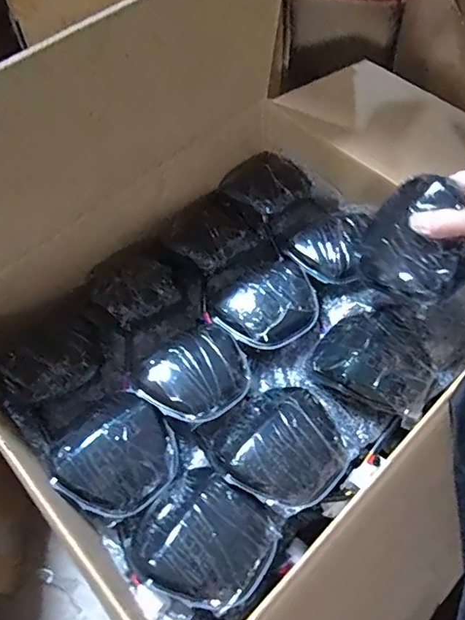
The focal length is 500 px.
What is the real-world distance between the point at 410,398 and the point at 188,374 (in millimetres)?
231

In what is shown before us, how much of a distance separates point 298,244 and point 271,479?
0.311 m

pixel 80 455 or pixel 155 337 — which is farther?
pixel 155 337

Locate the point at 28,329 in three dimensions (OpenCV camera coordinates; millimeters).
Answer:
(-228, 23, 562)

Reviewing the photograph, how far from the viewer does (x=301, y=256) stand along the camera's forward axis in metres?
0.634

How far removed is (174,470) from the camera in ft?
1.659

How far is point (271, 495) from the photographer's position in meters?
0.451

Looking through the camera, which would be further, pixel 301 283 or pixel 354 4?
pixel 354 4

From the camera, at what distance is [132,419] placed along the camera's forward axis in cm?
51.0

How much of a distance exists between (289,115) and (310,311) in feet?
0.940

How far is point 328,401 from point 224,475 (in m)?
0.144

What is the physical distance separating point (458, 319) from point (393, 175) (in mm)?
194

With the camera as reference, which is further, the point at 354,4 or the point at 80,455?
the point at 354,4

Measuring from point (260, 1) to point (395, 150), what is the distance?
0.252 m

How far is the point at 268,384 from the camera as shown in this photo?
0.590m

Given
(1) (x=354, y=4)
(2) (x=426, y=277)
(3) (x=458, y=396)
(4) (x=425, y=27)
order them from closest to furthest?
1. (3) (x=458, y=396)
2. (2) (x=426, y=277)
3. (4) (x=425, y=27)
4. (1) (x=354, y=4)

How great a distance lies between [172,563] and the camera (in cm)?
42.7

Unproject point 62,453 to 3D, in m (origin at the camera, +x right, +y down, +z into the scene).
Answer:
(-0.168, 0.142, 0.492)

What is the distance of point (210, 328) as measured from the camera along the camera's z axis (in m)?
0.576

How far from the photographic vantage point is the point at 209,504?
1.490 ft

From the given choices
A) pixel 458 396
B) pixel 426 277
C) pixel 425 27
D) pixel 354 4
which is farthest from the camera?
pixel 354 4

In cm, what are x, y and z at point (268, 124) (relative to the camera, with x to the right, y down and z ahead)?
(5.0, -25.9, 70.6)

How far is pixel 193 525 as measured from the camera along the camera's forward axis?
0.444 meters
